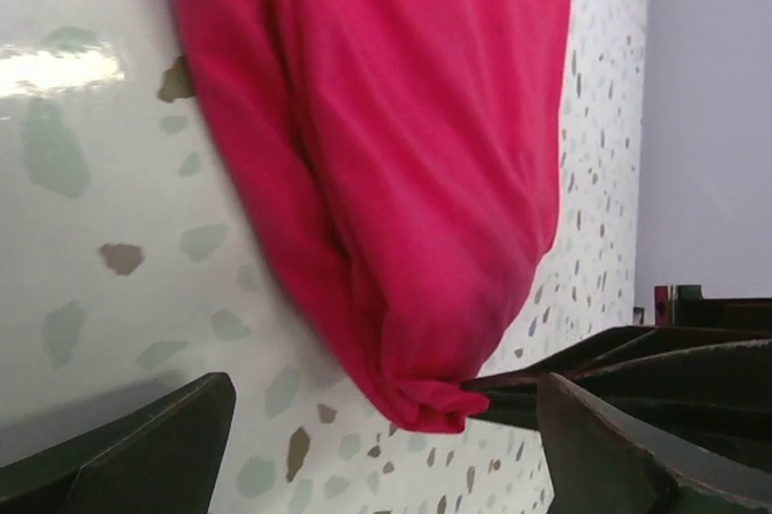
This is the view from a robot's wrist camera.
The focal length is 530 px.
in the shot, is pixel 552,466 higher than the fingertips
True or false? false
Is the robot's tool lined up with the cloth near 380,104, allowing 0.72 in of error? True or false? false
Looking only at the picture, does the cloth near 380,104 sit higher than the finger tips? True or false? true
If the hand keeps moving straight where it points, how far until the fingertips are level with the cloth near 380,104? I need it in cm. approximately 7.4 cm
